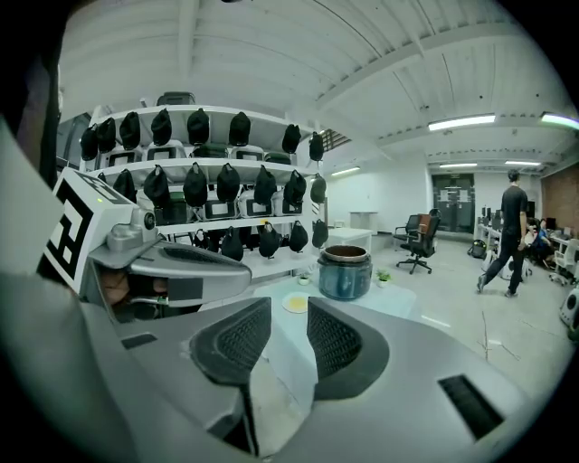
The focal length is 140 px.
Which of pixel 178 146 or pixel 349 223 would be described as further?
pixel 349 223

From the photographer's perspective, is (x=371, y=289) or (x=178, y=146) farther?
(x=178, y=146)

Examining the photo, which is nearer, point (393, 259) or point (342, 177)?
point (393, 259)

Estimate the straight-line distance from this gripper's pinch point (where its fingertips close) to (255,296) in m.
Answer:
0.638

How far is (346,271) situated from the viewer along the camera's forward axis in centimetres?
54.5

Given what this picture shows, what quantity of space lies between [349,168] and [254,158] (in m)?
4.600

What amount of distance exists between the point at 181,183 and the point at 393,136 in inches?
165.83

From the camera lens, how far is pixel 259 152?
112.4 cm

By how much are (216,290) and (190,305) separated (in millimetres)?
24

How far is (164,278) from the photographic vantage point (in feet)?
0.242

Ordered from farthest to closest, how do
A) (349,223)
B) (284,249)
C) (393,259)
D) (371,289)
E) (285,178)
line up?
1. (349,223)
2. (393,259)
3. (284,249)
4. (285,178)
5. (371,289)

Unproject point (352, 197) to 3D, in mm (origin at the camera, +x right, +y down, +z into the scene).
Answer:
(2441, -1252, 4821)

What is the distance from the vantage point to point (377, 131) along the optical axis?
241.6 cm

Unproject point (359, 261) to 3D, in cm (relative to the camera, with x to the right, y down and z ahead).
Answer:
(30.8, 13.5, 54.1)

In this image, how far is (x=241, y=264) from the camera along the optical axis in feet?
0.439

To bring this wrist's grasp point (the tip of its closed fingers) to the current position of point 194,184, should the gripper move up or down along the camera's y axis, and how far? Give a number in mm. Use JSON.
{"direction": "up", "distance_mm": 312}

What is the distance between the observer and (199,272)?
92 mm

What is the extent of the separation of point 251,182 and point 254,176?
0.742 ft

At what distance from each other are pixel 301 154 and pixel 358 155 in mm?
3644

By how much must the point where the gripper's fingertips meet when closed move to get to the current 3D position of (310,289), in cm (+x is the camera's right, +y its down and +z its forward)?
(13.0, 26.8, 59.1)

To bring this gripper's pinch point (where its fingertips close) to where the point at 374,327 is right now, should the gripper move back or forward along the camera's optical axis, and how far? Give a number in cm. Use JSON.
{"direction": "back", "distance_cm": 4.4}

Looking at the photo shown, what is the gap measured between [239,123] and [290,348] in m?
1.223

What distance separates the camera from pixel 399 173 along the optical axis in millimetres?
3381

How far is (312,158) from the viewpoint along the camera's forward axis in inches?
46.72

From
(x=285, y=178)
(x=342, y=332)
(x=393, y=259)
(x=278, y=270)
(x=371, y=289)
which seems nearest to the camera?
(x=342, y=332)

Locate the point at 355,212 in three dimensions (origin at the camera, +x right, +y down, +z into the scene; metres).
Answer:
(2.389, -0.618, 4.485)

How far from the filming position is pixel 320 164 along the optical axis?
1217mm
